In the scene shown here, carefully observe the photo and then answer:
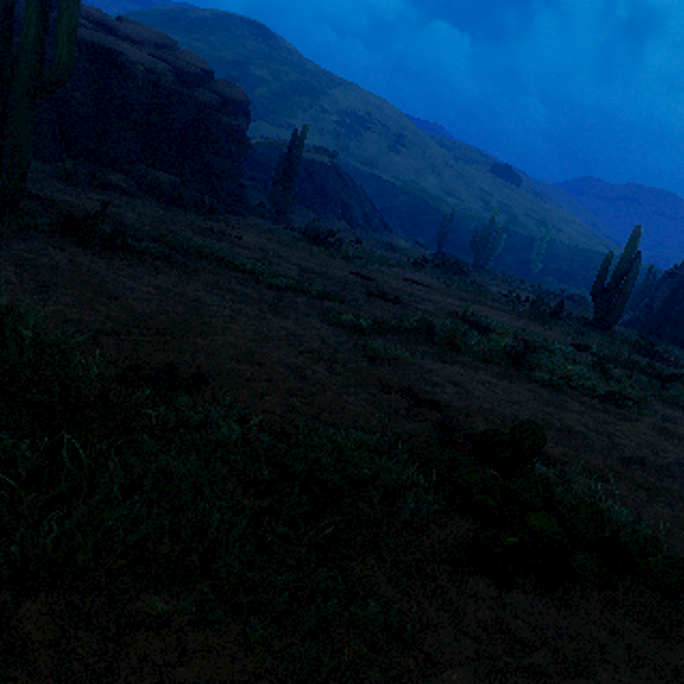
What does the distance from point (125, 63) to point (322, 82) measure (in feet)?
216

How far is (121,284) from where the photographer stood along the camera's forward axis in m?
6.95

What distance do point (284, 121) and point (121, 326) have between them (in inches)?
2691

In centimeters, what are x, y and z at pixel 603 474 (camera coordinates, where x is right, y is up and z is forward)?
(201, -102, 508)

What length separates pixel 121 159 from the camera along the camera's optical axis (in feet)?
63.4

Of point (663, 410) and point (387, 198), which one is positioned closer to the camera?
point (663, 410)

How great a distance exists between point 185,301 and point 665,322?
2431cm

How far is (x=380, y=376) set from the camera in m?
6.19

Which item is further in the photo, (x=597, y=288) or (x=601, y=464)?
(x=597, y=288)

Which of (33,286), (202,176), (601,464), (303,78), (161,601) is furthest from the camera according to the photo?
(303,78)

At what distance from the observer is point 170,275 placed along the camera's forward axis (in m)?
8.20

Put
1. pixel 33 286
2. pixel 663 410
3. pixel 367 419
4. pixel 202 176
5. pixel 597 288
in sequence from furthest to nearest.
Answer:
1. pixel 202 176
2. pixel 597 288
3. pixel 663 410
4. pixel 33 286
5. pixel 367 419

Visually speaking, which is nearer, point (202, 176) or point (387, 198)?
point (202, 176)

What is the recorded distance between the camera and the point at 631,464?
5.71 m

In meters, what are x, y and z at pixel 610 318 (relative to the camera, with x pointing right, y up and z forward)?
(7.25, 0.62, 18.29)

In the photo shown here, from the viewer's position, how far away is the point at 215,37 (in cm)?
8212

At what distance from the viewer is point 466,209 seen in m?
72.4

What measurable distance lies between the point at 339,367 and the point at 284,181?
69.5 ft

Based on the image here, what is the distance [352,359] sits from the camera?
21.5ft

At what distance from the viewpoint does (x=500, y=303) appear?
1873cm

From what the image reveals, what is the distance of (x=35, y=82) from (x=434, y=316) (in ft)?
22.0

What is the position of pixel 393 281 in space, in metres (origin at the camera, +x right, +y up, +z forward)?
(1.17, 1.31, 15.52)

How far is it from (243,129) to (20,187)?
50.9ft
